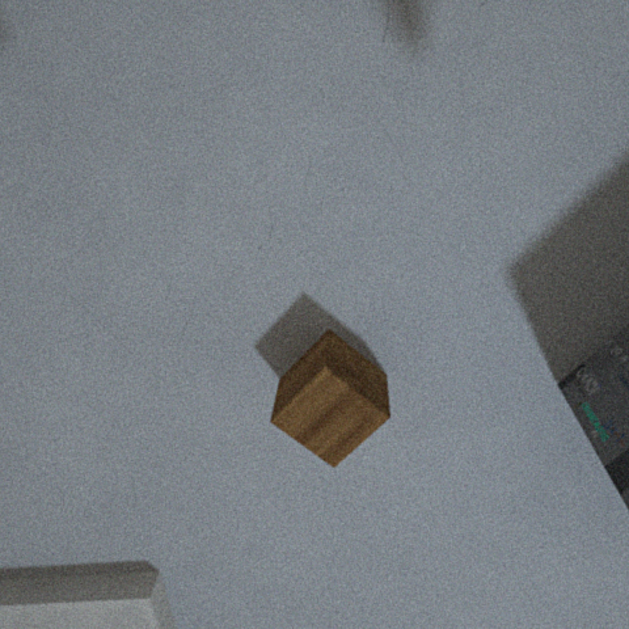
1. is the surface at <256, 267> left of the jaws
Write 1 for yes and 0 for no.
1
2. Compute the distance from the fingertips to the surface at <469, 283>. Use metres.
0.132
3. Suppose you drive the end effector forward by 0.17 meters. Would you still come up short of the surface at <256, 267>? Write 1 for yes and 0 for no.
0
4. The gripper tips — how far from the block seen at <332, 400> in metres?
0.103
